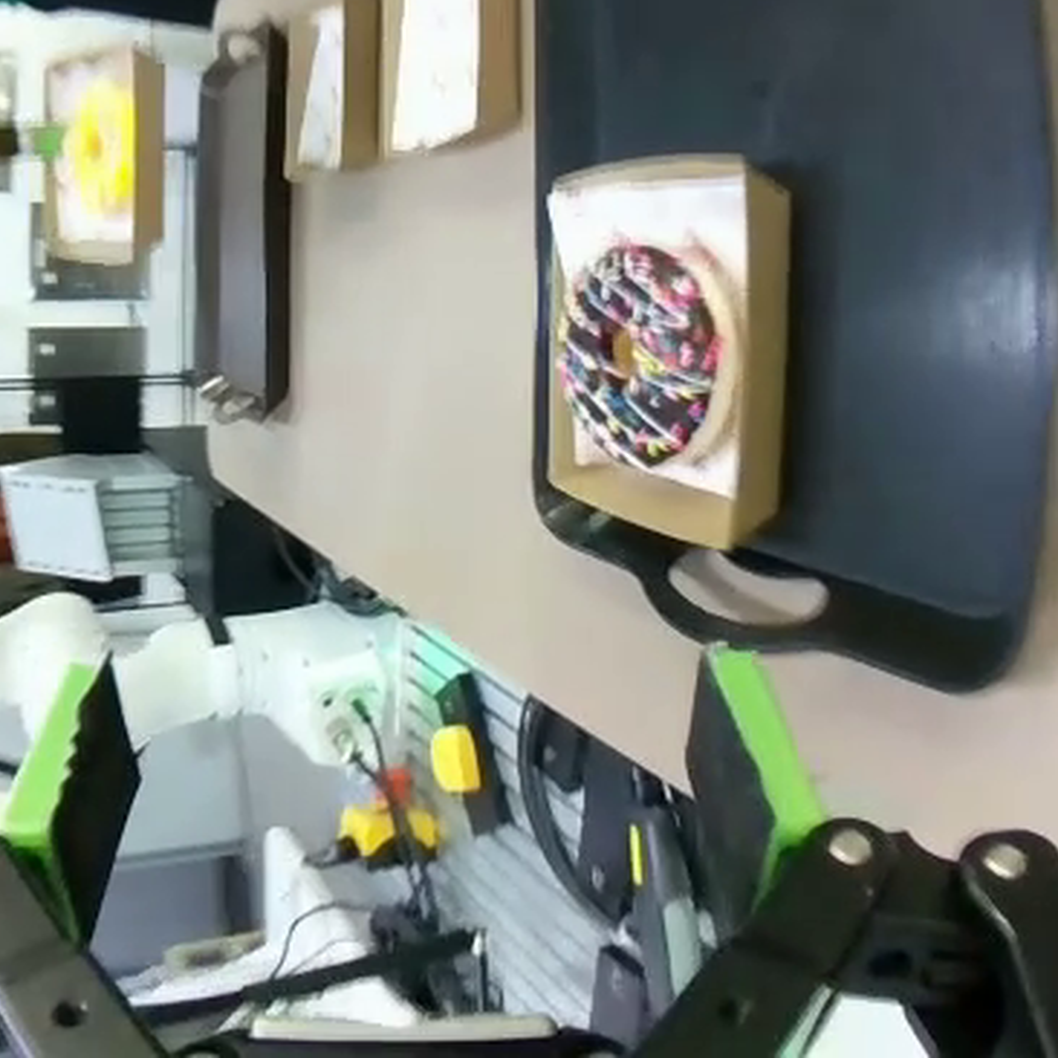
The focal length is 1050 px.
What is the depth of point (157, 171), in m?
0.676
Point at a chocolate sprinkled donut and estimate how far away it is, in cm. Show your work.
Position in the image: (643, 342)
Edges: (616, 454), (661, 251)
Apparent size = √((661 − 616)² + (454 − 251)²) = 208 px
True size ≈ 8.7 cm
Distance from the camera = focal length × true size / apparent size = 1050 × 8.7 / 208 = 43.9 cm
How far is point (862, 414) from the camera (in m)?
0.355
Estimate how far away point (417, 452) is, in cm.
72.1
